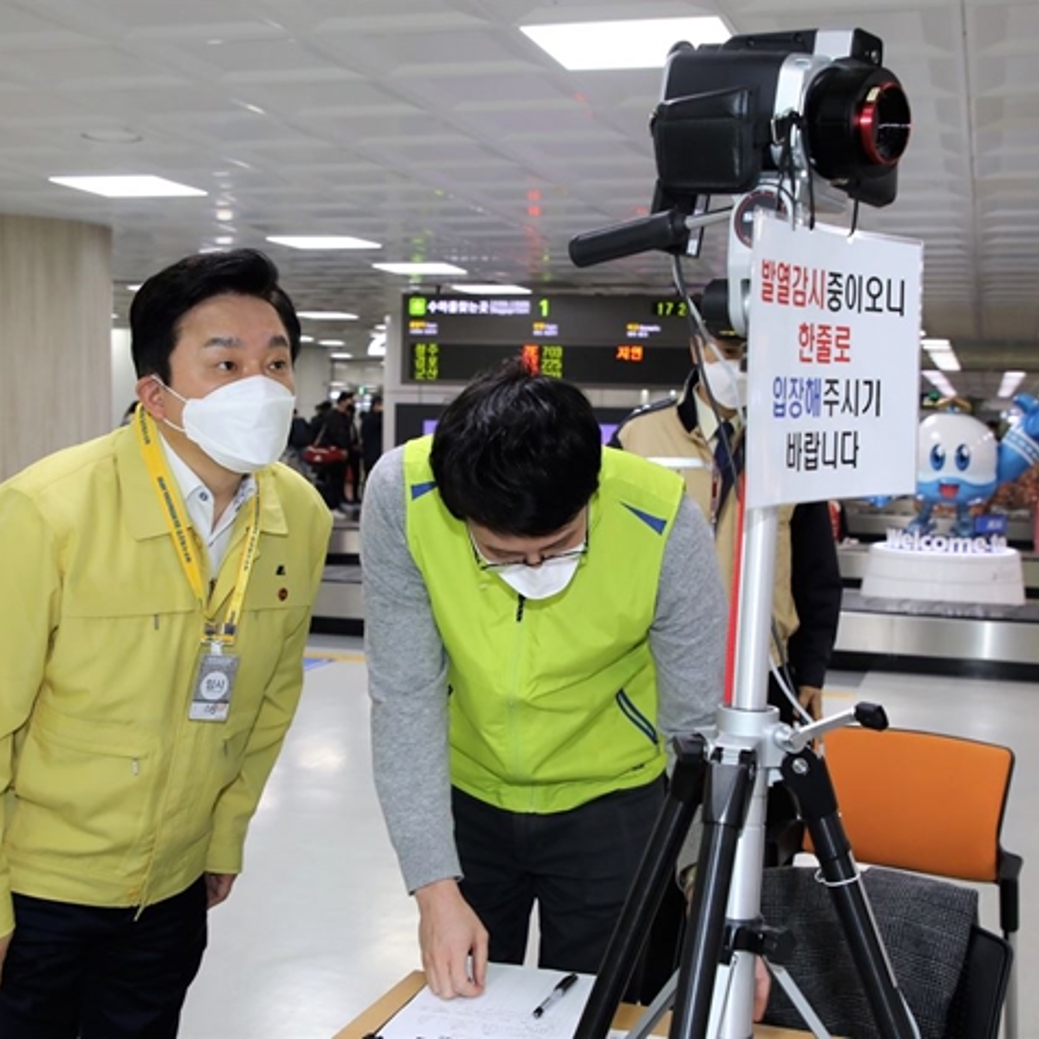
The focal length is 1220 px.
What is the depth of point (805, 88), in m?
1.259
